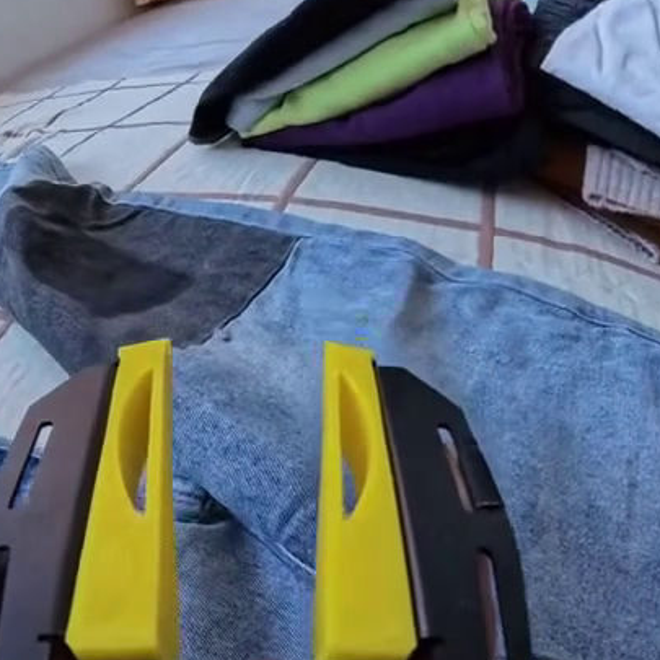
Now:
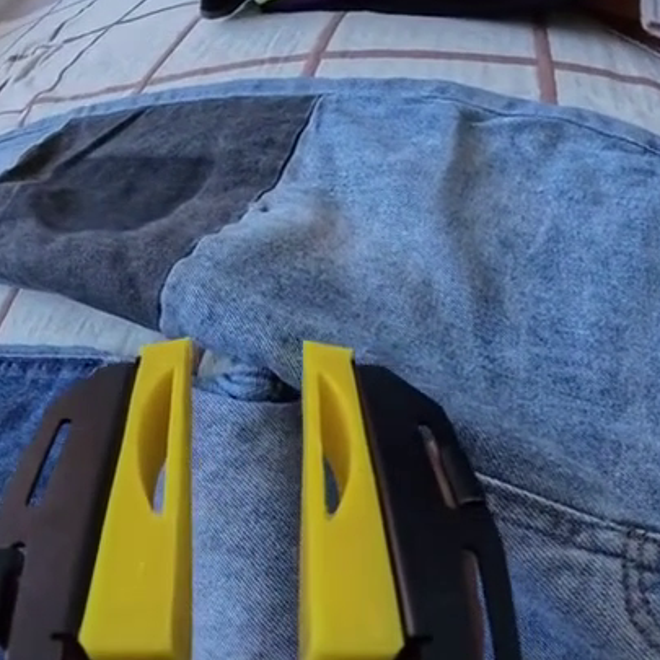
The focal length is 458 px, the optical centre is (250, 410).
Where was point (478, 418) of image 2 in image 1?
hidden
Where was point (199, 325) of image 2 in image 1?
hidden
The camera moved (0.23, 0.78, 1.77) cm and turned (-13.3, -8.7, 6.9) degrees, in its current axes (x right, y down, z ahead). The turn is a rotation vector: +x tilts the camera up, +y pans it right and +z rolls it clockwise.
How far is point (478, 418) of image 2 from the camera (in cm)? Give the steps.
Match in image 1: hidden, so can't triangulate
Depth ≈ 14.0 cm
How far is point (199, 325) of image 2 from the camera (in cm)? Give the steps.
Match in image 1: hidden, so can't triangulate
Depth ≈ 17.5 cm
